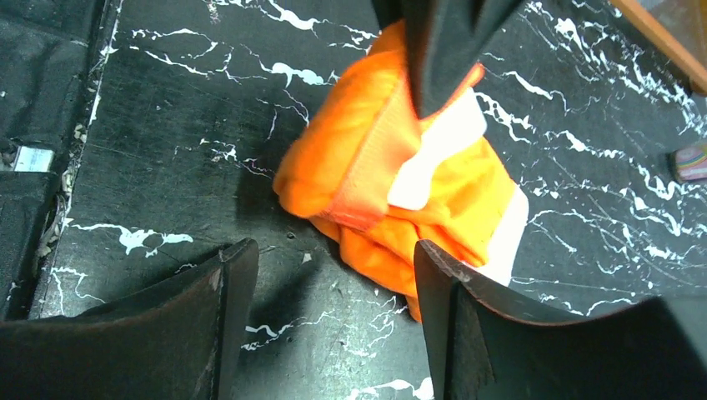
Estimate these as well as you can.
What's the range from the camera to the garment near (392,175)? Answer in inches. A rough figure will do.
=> It's about 6 inches away.
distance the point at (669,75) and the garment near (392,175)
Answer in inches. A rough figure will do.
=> Estimated: 21 inches.
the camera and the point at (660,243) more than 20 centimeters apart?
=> Yep
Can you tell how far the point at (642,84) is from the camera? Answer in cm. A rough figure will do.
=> I'd estimate 42 centimeters.
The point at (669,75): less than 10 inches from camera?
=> Nope
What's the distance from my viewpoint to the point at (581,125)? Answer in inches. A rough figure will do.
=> About 13 inches from the camera.
